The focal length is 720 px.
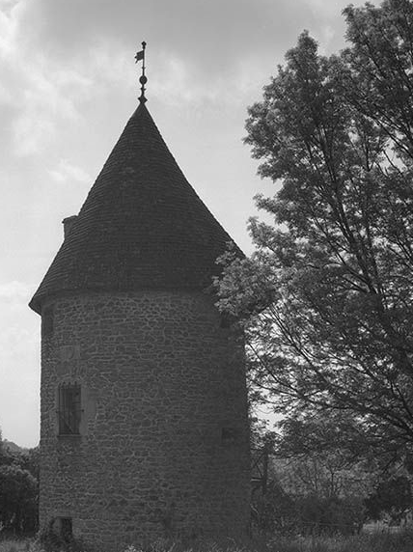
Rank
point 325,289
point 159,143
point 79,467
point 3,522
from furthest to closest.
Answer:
1. point 3,522
2. point 159,143
3. point 79,467
4. point 325,289

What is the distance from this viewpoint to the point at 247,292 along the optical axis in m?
14.5

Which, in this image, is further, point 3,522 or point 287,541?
point 3,522

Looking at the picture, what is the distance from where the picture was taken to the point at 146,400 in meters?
16.0

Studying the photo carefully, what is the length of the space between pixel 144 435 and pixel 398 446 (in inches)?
212

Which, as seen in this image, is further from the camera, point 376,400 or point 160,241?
point 160,241

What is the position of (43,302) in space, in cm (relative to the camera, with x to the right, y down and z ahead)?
(-409, 67, 1818)

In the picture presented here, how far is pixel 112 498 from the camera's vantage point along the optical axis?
15.5m

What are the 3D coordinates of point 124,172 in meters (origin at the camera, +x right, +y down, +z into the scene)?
(-2.07, -2.63, 18.42)

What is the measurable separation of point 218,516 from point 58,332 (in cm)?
563

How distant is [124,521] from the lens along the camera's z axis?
1534 cm

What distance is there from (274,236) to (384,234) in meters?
2.20

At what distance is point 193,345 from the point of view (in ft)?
54.6

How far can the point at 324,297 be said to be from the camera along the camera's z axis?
521 inches

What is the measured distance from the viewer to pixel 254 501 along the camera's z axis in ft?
74.7

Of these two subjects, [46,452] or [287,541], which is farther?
[46,452]

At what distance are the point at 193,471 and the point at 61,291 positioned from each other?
5.18 meters

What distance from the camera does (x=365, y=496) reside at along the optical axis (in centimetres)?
3297

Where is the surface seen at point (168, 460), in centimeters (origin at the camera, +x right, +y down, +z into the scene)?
(-83, 405, 1573)

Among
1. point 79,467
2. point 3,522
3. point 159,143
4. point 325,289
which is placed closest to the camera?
point 325,289

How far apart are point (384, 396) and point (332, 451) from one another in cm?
176

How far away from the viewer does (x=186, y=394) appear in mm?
16279

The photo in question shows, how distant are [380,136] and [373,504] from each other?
73.2 feet
